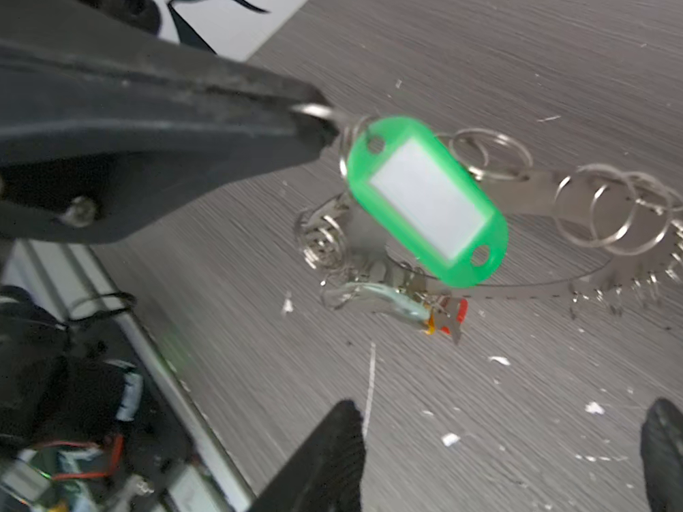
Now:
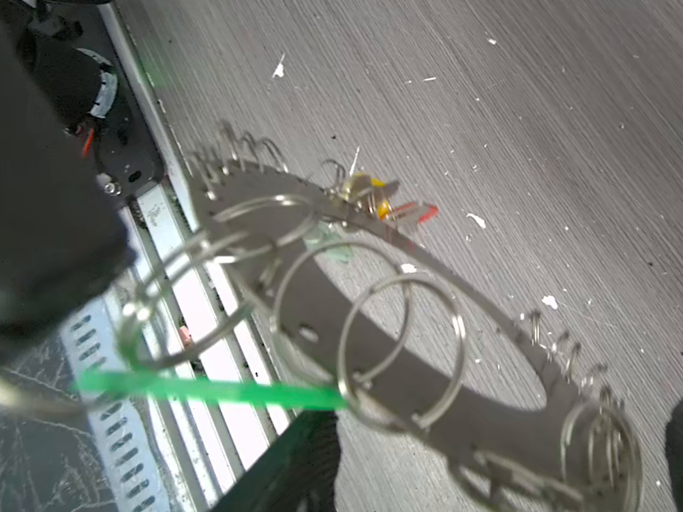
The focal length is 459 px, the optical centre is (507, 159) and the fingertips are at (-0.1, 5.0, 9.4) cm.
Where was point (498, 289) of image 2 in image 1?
[542, 418]
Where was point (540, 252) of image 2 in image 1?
[567, 363]
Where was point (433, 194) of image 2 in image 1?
[452, 353]
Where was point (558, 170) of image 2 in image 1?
[554, 286]
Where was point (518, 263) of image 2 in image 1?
[551, 383]
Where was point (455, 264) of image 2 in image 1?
[494, 413]
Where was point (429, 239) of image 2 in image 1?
[462, 398]
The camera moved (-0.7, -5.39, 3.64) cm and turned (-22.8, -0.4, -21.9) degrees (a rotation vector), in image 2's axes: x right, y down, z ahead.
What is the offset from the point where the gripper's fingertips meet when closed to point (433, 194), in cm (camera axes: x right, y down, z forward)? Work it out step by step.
Same point in image 1: (452, 353)
Lens distortion: small, but non-square pixels can throw off triangulation
Estimated depth ~ 34.7 cm
Right of the camera ~ -5.6 cm
Down from the camera ~ 2.4 cm
Offset = (right, down, depth) - fingertips = (-5.6, 2.4, 34.7) - (-0.1, 5.0, 9.4) = (-5.5, -2.6, 25.3) cm
Between the fingers? no
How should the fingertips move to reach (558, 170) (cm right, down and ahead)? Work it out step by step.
Same point in image 1: (554, 286)
Lens distortion: small, but non-square pixels can throw off triangulation
Estimated depth ~ 34.2 cm
Right of the camera = (x - centre x) * depth / focal length = (558 - 507) * 34.2 / 459 = 3.8 cm
Down from the camera = (y - centre y) * depth / focal length = (170 - 159) * 34.2 / 459 = 0.8 cm
Offset = (right, down, depth) - fingertips = (3.8, 0.8, 34.2) - (-0.1, 5.0, 9.4) = (3.9, -4.2, 24.8) cm
Between the fingers? no
